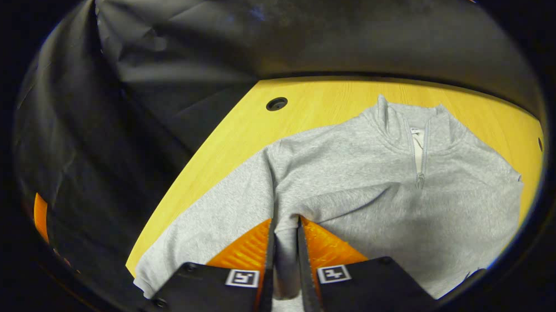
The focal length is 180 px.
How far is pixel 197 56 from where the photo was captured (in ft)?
1.287

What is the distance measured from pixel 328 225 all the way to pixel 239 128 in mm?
312

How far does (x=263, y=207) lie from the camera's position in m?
0.223

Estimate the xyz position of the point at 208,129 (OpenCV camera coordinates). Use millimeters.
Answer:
(-259, -112, 625)

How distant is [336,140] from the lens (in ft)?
0.859

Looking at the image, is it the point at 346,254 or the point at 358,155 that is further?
the point at 358,155

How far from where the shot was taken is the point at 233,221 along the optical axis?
0.766ft

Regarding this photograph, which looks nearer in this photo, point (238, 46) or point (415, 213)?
point (415, 213)

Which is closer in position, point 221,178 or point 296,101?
point 221,178

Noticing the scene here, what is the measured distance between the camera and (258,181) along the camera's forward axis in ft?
0.866

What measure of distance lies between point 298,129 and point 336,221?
21.2 centimetres

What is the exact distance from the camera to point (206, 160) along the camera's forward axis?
0.369 meters

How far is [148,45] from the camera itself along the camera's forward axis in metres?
0.327

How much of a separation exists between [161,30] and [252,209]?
565 millimetres

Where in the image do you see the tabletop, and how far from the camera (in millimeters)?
(276, 104), 415 millimeters

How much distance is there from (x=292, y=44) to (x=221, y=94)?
0.292 meters

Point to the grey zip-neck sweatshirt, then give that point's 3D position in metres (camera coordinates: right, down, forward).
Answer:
[367, 185], at (0.112, 0.044, 0.201)

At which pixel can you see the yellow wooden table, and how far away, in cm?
(312,108), 36.1 cm

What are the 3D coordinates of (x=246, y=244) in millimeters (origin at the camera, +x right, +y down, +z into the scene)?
(-21, 66, 102)

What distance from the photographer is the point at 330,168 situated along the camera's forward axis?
24.4cm
